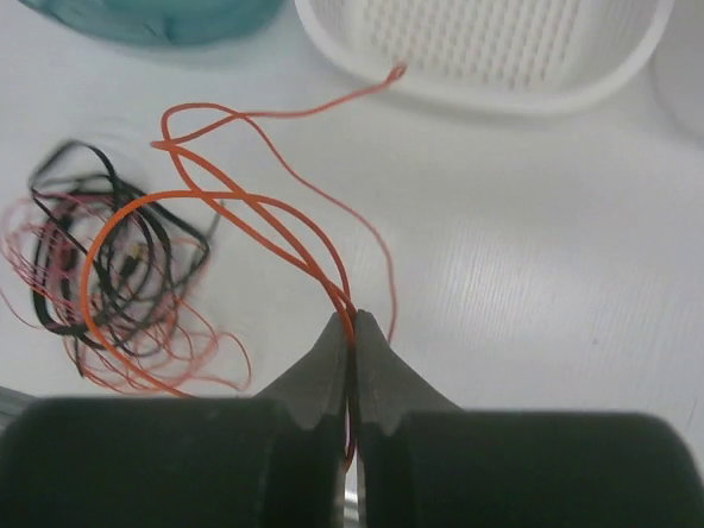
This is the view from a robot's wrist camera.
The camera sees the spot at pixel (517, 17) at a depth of 14.8 inches.
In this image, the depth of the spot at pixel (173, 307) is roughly 16.6 inches.
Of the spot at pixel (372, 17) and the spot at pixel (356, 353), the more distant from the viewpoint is the spot at pixel (372, 17).
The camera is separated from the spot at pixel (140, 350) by 16.9 inches.
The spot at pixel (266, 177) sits 16.1 inches from the camera.
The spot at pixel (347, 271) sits 15.8 inches from the camera.
